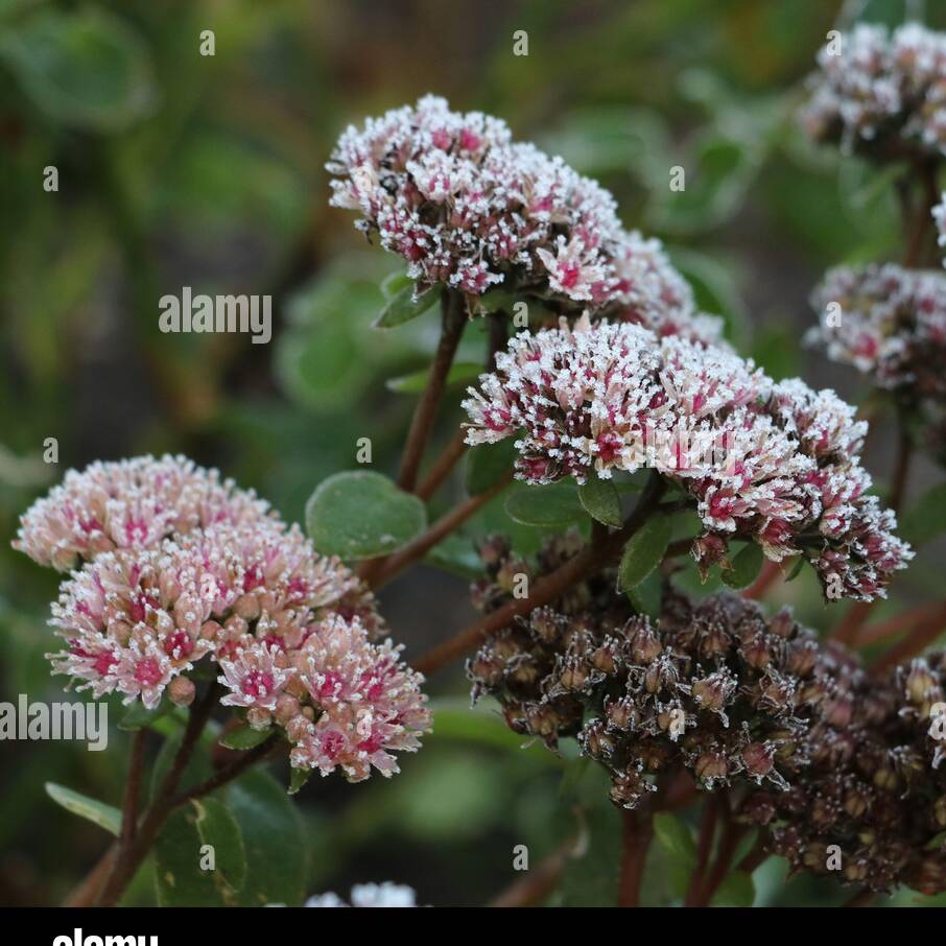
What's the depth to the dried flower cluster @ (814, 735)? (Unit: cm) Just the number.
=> 35.3
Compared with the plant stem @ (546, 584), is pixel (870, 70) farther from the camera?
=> Yes.
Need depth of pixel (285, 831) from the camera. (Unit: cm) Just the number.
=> 38.4
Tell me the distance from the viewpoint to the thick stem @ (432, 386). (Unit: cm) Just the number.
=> 36.1
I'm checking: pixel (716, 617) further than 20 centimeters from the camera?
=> Yes.
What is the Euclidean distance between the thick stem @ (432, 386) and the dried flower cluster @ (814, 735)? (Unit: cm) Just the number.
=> 8.4
